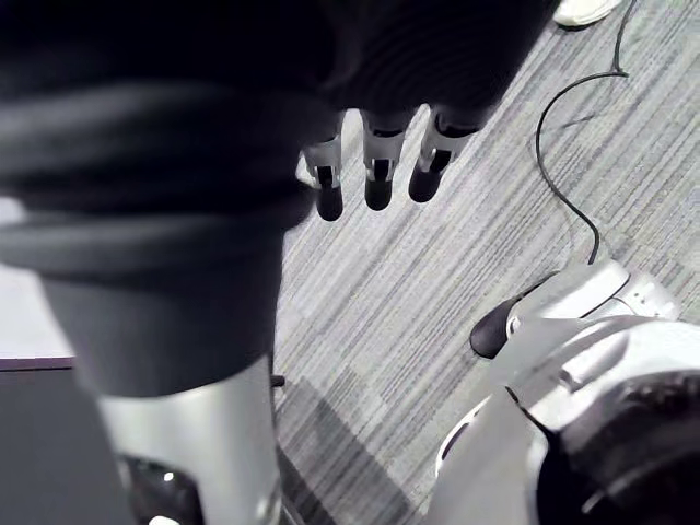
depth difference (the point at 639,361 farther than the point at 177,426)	3 inches.
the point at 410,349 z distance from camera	26 inches.
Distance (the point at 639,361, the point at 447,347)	20 inches.
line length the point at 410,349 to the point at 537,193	14 inches.
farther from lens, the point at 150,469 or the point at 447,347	The point at 447,347.
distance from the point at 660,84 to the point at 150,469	32 inches.
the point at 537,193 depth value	23 inches.
